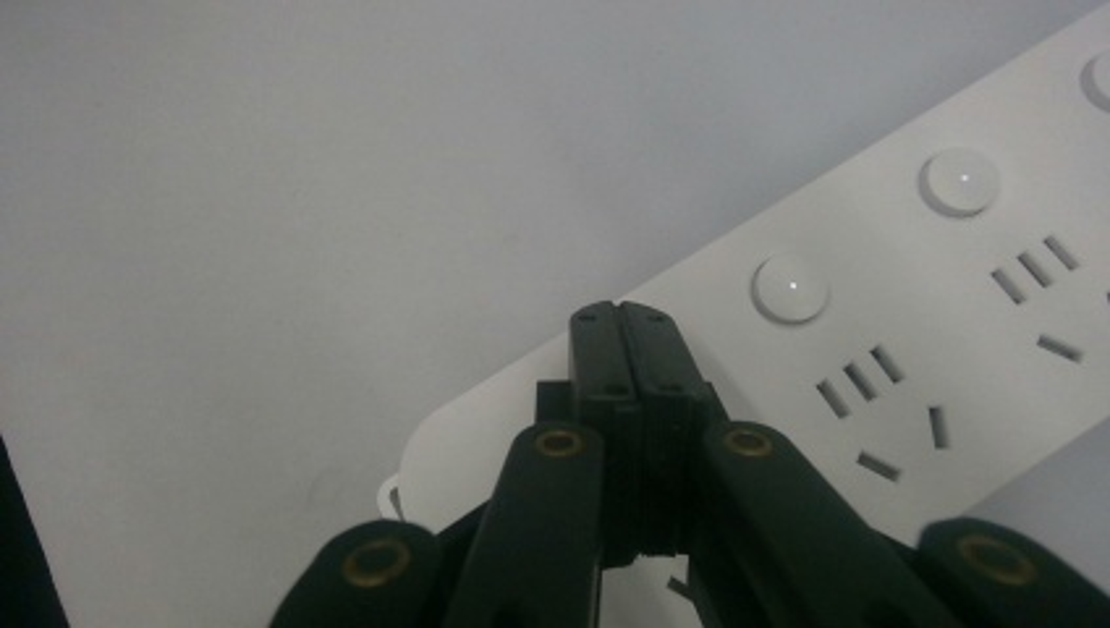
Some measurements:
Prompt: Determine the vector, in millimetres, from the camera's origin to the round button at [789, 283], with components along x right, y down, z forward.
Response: (47, -6, 113)

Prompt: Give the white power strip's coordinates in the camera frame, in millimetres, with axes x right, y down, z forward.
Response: (66, 0, 111)

